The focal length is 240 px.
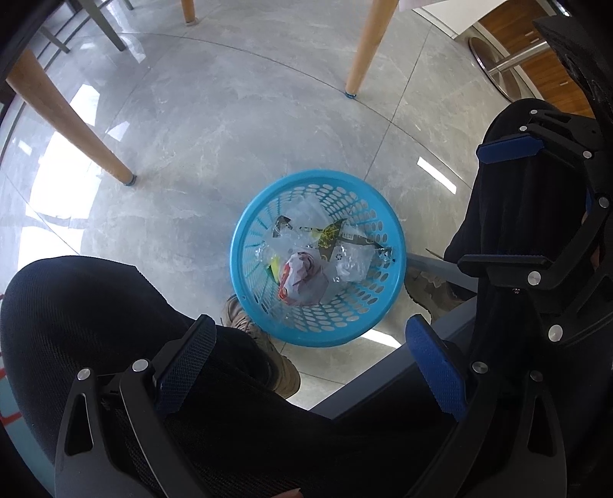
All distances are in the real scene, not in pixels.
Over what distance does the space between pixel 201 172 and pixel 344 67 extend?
0.529 metres

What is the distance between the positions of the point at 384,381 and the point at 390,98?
2.451 ft

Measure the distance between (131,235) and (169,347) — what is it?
1.913 feet

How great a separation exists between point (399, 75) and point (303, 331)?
0.823 meters

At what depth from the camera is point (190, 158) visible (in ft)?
1.645

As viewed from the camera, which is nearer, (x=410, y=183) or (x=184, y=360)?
(x=184, y=360)

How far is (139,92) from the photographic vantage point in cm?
44.5

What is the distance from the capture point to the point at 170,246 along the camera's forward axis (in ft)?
1.662

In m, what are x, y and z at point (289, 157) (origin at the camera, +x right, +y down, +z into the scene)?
(-0.052, -0.244, 0.546)

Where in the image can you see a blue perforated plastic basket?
(245, 238)

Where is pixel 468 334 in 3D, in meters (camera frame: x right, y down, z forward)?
(0.139, 0.068, 0.166)

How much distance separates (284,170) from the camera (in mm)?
546

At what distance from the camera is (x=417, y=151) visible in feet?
1.998

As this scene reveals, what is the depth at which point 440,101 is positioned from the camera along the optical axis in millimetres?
617

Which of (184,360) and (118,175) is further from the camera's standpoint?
(118,175)

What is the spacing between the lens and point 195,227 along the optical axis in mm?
516

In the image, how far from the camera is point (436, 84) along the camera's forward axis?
2.007ft

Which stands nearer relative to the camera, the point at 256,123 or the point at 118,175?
the point at 118,175
